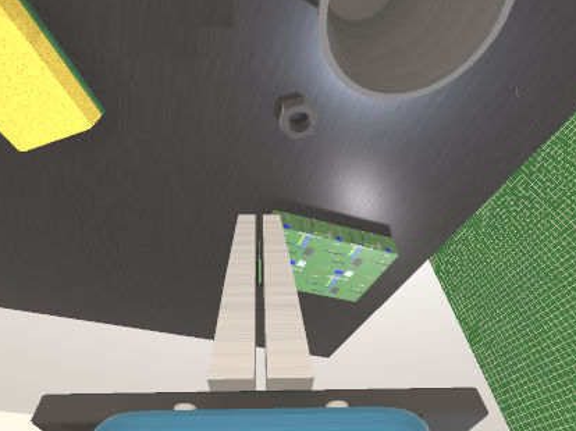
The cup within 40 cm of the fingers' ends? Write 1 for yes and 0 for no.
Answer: 1
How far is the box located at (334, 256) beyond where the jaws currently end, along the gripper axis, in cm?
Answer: ~10.7 cm.
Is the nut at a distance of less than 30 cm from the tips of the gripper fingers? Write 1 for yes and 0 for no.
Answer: 1
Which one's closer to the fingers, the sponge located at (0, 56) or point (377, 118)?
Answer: Point (377, 118).
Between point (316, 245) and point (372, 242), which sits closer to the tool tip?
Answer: Point (316, 245).
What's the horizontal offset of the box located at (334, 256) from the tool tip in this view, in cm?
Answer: Right: 7.4 cm.
